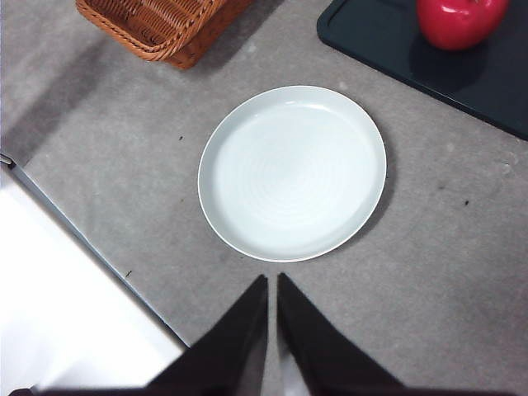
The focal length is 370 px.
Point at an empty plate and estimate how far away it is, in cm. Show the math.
Pixel: (293, 172)
Edge pixels: (198, 174), (386, 174)
Size in pixels = 386 - 198 = 188 px
Physical size ≈ 18.5 cm
Depth = focal length × physical size / size in pixels = 370 × 18.5 / 188 = 36.4 cm
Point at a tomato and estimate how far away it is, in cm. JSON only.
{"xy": [459, 20], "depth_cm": 32.5}
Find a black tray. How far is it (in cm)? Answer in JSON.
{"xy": [396, 49], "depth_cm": 38.9}
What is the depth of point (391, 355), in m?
0.300
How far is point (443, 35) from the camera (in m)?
0.341
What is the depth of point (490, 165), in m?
0.330
